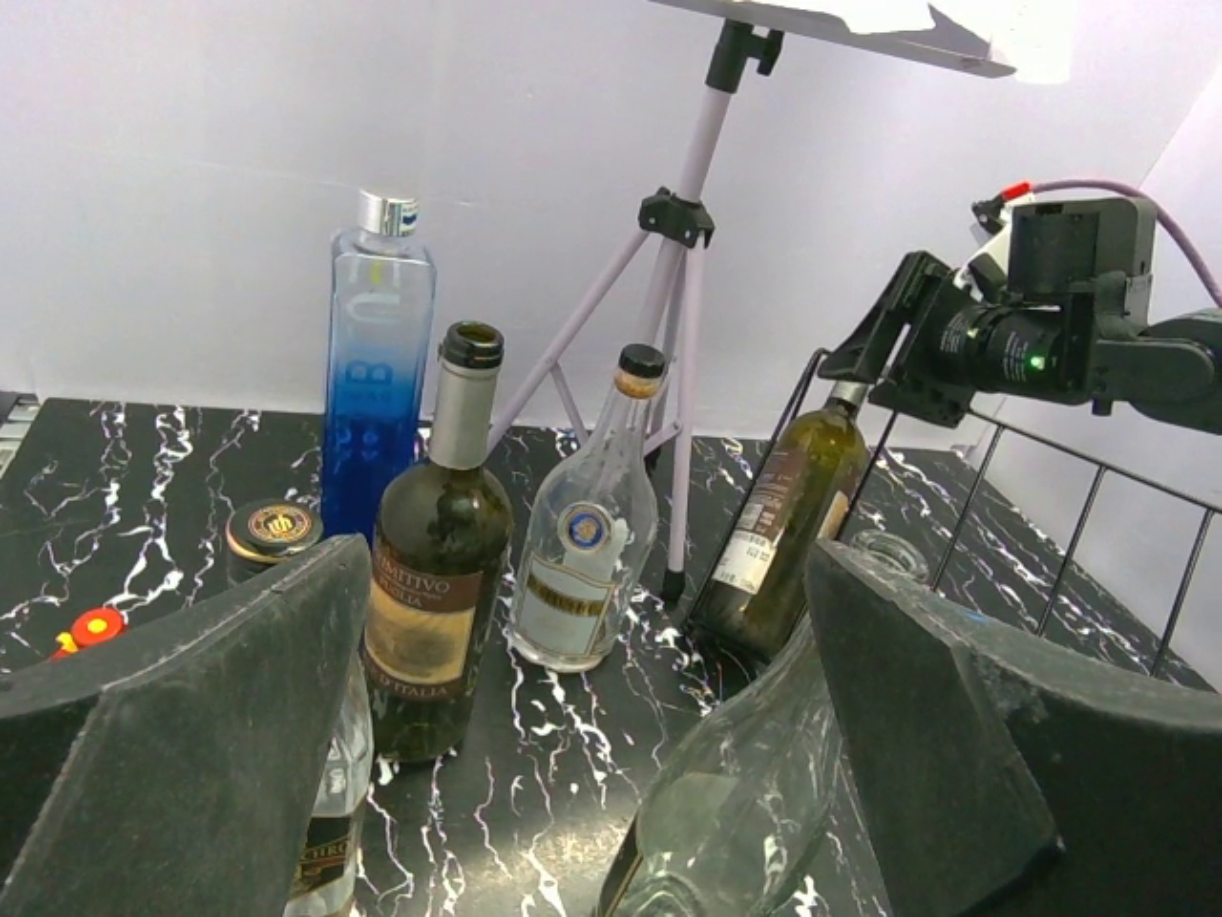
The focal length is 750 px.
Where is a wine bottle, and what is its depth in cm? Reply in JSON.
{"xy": [443, 526], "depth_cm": 38.2}
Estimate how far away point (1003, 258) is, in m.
0.478
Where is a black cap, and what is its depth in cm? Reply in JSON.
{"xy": [472, 344], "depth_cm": 34.4}
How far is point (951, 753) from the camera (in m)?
0.091
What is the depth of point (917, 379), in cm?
53.7
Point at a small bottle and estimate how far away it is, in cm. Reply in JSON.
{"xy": [592, 530], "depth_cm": 49.5}
